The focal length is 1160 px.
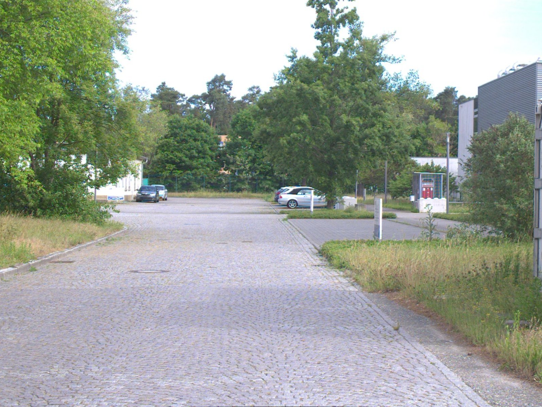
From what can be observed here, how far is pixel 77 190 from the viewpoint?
121ft

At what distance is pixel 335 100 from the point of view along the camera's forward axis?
63.4 m

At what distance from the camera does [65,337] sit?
11572mm

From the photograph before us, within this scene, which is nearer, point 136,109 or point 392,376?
point 392,376

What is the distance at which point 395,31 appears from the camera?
216 feet

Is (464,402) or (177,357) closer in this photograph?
(464,402)

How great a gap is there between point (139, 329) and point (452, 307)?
150 inches

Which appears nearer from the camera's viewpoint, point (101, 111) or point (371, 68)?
point (101, 111)

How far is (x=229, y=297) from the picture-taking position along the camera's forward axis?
50.0 ft

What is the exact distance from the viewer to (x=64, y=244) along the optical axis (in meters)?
26.1

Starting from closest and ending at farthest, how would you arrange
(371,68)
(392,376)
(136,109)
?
(392,376)
(136,109)
(371,68)

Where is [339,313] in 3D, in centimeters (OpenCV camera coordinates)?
(81, 128, 1367)

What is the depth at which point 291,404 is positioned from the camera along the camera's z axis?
806 centimetres

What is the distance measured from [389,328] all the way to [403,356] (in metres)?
1.98

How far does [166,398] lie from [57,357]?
2373 mm

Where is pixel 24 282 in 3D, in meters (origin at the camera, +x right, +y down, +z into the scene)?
(-3.93, 1.24, 18.52)

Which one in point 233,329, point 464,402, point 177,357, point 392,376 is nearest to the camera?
point 464,402

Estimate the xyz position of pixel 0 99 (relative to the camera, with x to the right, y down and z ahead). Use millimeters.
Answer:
(-6621, -2516, 28461)

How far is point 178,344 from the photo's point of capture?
36.1 ft

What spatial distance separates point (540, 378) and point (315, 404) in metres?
2.08

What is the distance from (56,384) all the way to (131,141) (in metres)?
29.7

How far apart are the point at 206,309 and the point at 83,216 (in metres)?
22.9

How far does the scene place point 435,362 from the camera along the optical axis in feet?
32.8
